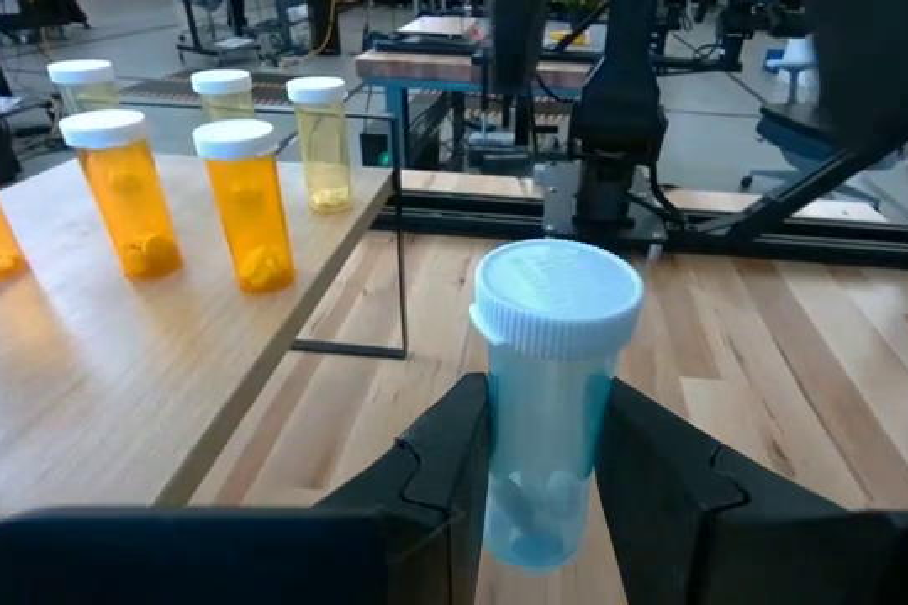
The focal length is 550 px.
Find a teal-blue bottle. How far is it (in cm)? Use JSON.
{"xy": [545, 404], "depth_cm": 8.8}
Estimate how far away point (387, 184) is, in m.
0.322
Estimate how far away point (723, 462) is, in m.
0.070
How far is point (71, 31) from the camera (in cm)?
499.9
